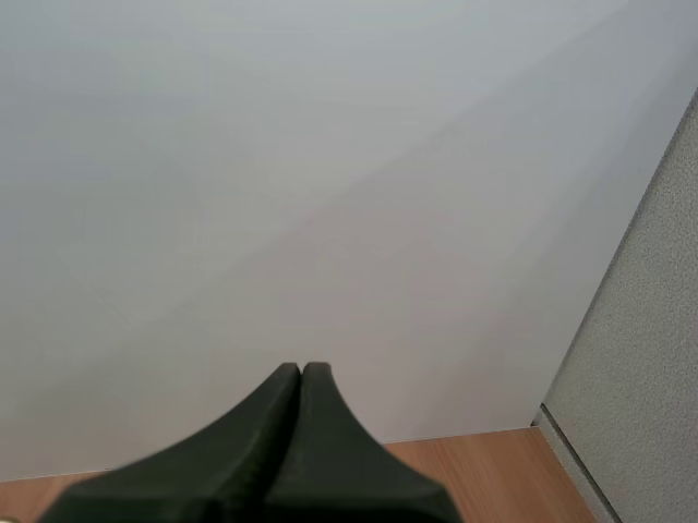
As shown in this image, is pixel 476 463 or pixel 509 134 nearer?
pixel 509 134

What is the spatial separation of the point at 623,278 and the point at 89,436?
65.8 centimetres

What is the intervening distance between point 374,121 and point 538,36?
0.149 meters

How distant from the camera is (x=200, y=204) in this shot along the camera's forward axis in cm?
36.8

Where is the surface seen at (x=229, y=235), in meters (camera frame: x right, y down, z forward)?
(-0.113, -0.028, 0.390)

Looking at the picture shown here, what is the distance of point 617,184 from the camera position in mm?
437

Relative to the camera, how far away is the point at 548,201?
17.03 inches

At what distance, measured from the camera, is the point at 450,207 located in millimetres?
416

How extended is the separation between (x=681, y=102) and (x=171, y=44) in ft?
1.479

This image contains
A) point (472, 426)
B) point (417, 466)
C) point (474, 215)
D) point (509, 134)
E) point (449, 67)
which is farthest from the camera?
point (472, 426)

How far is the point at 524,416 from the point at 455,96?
1.672 ft

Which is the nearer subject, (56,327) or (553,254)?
(56,327)

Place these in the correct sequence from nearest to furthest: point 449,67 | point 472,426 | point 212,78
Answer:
point 212,78 < point 449,67 < point 472,426

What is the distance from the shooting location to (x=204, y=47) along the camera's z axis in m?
0.302

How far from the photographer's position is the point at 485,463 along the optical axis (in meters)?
0.599

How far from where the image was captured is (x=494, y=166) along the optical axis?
0.399 meters

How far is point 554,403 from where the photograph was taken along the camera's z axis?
0.618 m

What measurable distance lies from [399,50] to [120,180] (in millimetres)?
248

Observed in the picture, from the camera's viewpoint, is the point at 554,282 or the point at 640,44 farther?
the point at 554,282

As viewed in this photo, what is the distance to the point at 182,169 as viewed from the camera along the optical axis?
1.143ft

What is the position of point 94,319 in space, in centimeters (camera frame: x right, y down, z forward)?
(-25.4, 5.3, 41.3)

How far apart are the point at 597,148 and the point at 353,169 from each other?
0.792ft

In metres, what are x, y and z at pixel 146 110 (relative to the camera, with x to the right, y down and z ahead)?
(-0.156, -0.118, 0.319)
